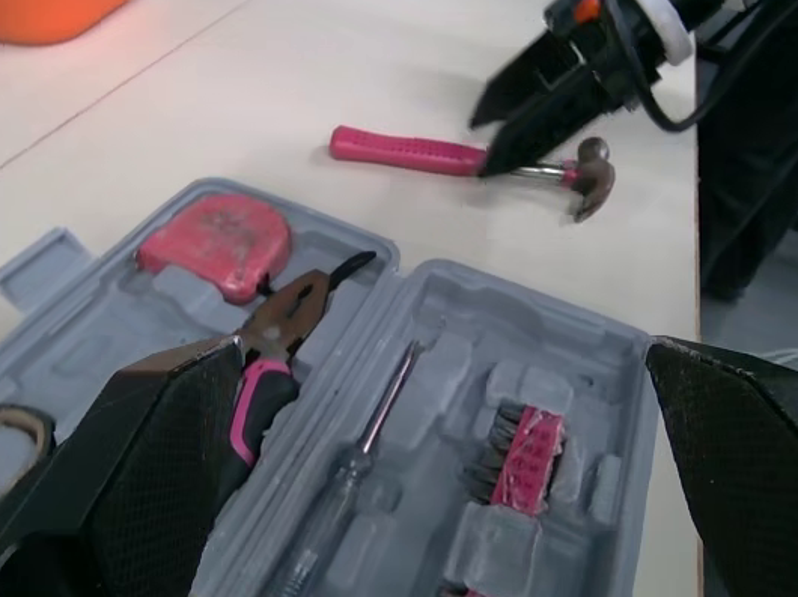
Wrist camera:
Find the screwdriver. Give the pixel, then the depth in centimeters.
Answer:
(347, 469), 21.9 cm
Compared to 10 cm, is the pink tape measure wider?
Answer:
no
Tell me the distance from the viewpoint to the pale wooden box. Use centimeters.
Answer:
no pale wooden box in this image
